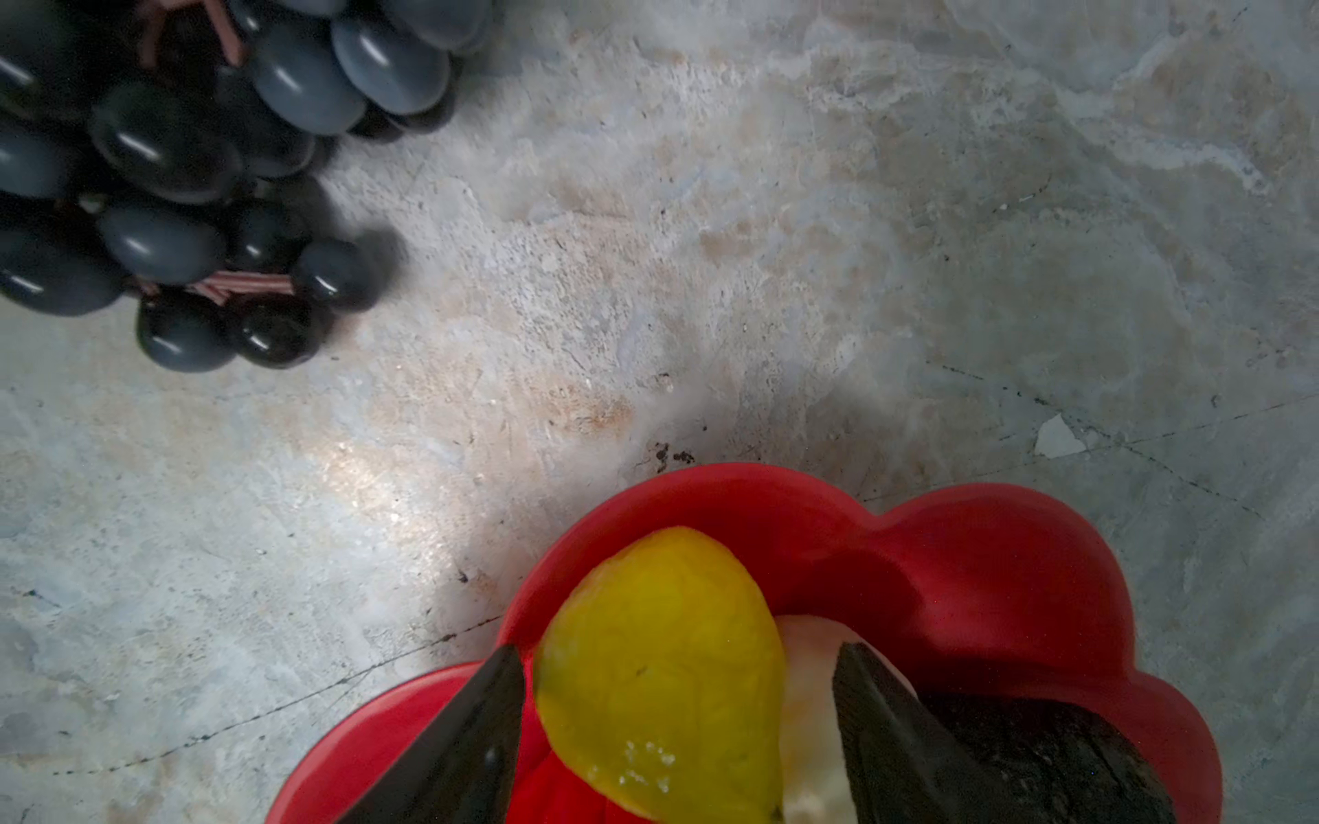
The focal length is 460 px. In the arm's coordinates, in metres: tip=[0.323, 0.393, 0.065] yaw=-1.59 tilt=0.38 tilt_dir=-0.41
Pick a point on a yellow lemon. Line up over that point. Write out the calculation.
Yellow lemon: pixel (657, 682)
Where the gripper would land: (674, 671)
Gap right in the picture ≈ -0.005 m
Gap up in the picture ≈ 0.009 m (measured parallel to the ground, though from here the point appears below the landing spot)
Picture right, in the arm's axes = (cos(yaw), sin(yaw)) = (cos(-1.59), sin(-1.59)) = (-0.019, -1.000)
Picture up, in the arm's axes = (-sin(yaw), cos(yaw)) = (1.000, -0.019)
Move = gap right × picture right + gap up × picture up = -0.005 × (-0.019, -1.000) + 0.009 × (1.000, -0.019) = (0.009, 0.005) m
Goal = tip + move = (0.323, 0.393) + (0.009, 0.005) = (0.332, 0.398) m
Length of the move = √(0.009² + 0.005²) = 0.010 m
Already lined up (within 0.02 m)? 0.010 < 0.02, so yes
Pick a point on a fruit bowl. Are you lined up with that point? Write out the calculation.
Fruit bowl: pixel (977, 581)
Where the gripper would land: (674, 671)
Gap right in the picture ≈ 0.088 m
Gap up in the picture ≈ 0.003 m
Picture right, in the arm's axes = (cos(yaw), sin(yaw)) = (cos(-1.59), sin(-1.59)) = (-0.019, -1.000)
Picture up, in the arm's axes = (-sin(yaw), cos(yaw)) = (1.000, -0.019)
Move = gap right × picture right + gap up × picture up = 0.088 × (-0.019, -1.000) + 0.003 × (1.000, -0.019) = (0.001, -0.088) m
Goal = tip + move = (0.323, 0.393) + (0.001, -0.088) = (0.324, 0.305) m
Length of the move = √(0.001² + (-0.088)²) = 0.088 m
Lined up (within 0.02 m)? 0.088 ≥ 0.02, so no
